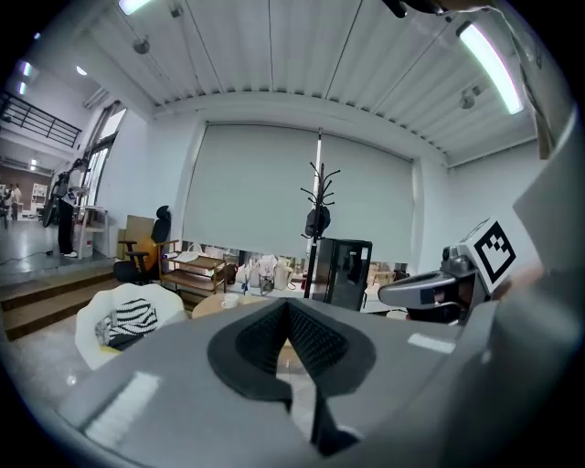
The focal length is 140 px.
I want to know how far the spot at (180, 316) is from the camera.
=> Roughly 0.78 metres from the viewpoint.
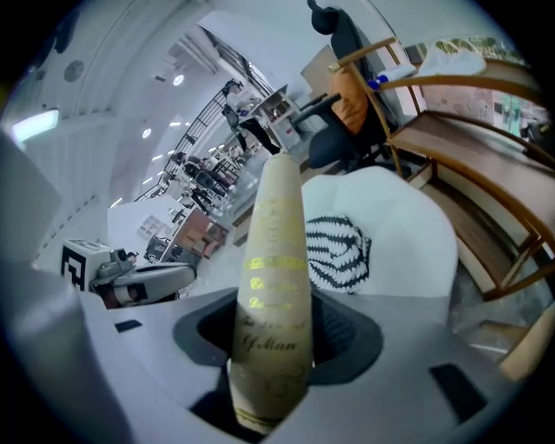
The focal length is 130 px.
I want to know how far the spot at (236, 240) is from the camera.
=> Roughly 1.72 metres from the viewpoint.
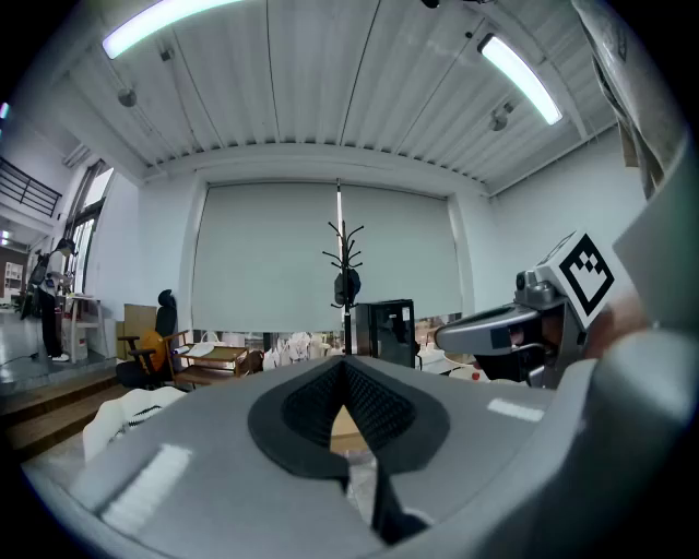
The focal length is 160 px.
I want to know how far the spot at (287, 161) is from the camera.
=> Roughly 1.66 metres from the viewpoint.
